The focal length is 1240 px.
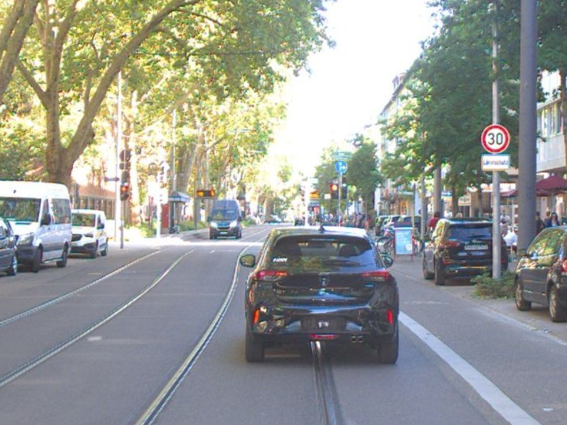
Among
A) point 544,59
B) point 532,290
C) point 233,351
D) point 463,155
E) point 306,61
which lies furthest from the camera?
point 306,61

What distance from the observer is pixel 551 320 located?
1947 centimetres

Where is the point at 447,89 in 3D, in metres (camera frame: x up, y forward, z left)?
(4.35, 45.74, -6.11)

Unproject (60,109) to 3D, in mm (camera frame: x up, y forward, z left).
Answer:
(4905, 62393, 11120)

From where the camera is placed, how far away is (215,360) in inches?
538

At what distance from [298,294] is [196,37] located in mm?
46064

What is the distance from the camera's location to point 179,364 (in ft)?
44.0

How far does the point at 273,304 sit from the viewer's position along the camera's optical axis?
12.8m

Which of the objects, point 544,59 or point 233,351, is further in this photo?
point 544,59

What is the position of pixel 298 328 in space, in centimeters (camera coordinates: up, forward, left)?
(-115, 1285, -15)

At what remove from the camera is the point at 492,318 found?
20.0 metres

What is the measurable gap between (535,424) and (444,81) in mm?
36067

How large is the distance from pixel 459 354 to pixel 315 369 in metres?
2.34

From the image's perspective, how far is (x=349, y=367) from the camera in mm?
13091

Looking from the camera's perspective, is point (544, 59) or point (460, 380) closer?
point (460, 380)

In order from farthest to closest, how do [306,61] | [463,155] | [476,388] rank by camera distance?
1. [306,61]
2. [463,155]
3. [476,388]

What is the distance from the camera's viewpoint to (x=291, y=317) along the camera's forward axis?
504 inches

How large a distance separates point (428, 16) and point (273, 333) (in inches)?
1349

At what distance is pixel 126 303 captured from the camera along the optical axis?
76.0 feet

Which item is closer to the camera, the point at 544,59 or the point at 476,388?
the point at 476,388

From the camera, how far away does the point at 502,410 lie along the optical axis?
10.3 m

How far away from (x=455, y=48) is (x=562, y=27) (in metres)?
18.1

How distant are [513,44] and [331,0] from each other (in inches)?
925
